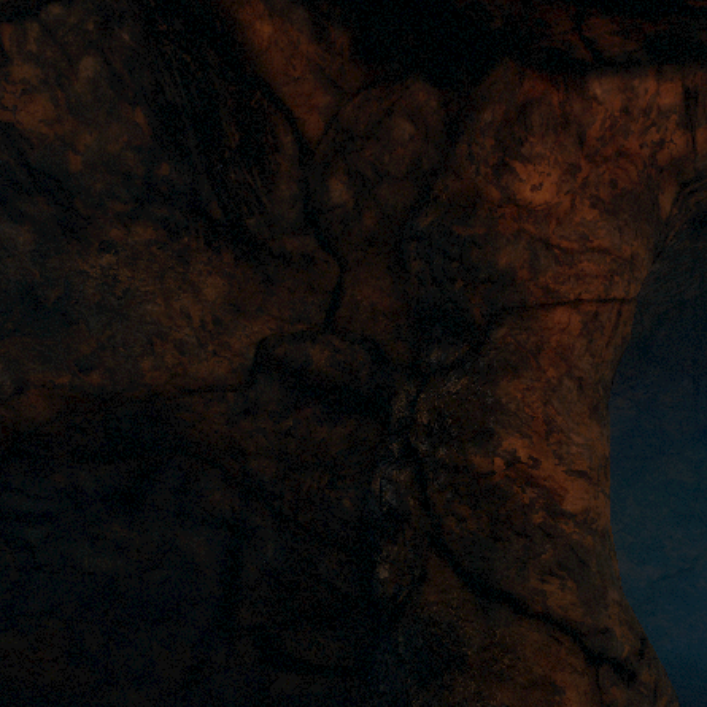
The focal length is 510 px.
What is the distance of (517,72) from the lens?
3.55m

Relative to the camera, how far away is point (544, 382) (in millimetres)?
3388

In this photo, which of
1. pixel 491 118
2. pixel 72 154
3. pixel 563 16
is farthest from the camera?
pixel 72 154

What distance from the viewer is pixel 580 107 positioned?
3.64m

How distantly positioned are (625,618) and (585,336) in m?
1.84

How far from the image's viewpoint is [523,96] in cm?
357

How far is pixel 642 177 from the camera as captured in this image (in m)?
3.75

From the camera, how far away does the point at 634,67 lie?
11.6 ft

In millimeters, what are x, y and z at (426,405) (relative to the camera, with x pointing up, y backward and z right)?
(-426, -3943, 564)

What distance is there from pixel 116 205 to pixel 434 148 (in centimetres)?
252

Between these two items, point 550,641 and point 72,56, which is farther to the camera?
point 72,56

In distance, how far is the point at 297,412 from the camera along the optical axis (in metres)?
4.38

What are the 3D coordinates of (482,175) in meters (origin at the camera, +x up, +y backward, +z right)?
(1.22, -3.75, 0.89)

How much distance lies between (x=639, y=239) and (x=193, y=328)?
3394 mm

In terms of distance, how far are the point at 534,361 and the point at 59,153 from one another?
3.81 meters

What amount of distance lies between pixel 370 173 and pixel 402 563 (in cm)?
297

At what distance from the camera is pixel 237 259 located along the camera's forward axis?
4.17 metres

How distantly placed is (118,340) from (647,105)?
411 centimetres

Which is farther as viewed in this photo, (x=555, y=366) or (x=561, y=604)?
(x=555, y=366)

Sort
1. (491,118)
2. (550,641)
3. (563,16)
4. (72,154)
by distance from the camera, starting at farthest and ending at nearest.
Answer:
(72,154) > (491,118) > (563,16) > (550,641)

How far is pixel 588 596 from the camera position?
9.74 ft

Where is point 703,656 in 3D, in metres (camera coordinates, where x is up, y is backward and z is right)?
(-5.91, -9.40, 6.78)

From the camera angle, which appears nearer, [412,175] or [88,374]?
[88,374]
